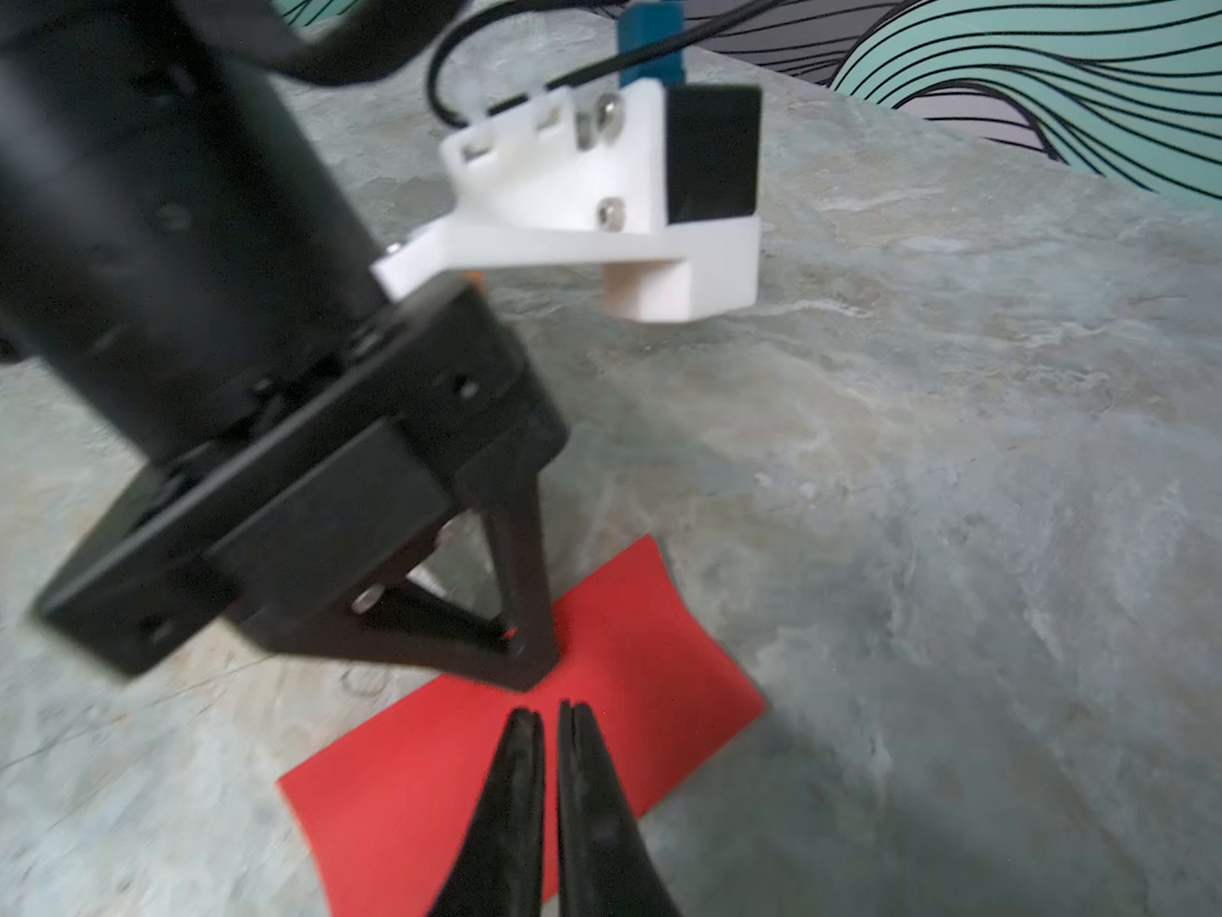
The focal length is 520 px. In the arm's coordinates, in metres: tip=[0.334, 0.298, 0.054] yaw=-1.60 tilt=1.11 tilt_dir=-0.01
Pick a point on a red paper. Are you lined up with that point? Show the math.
Red paper: at (383, 797)
Where the gripper would land if lowered vertically: (551, 785)
Gap right in the picture ≈ -0.046 m
Gap up in the picture ≈ -0.002 m
Picture right, in the arm's axes = (cos(yaw), sin(yaw)) = (cos(-1.60), sin(-1.60)) = (-0.029, -1.000)
Picture up, in the arm's axes = (-sin(yaw), cos(yaw)) = (1.000, -0.029)
Move = gap right × picture right + gap up × picture up = -0.046 × (-0.029, -1.000) + (-0.002) × (1.000, -0.029) = (-0.001, 0.046) m
New position = tip + move = (0.334, 0.298) + (-0.001, 0.046) = (0.333, 0.344) m
Length of the move = √((-0.001)² + 0.046²) = 0.046 m
Lined up (within 0.02 m)? 0.046 ≥ 0.02, so no
